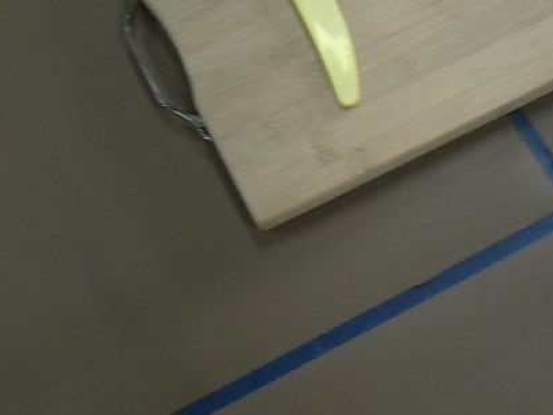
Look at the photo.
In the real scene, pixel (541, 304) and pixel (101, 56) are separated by 299 millimeters, point to point.
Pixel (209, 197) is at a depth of 373 millimeters.
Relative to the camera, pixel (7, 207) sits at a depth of 386 millimeters.
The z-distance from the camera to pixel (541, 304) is 336 millimeters.
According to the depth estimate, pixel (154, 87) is 392 millimeters from the camera.
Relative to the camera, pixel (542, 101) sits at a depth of 363 millimeters.
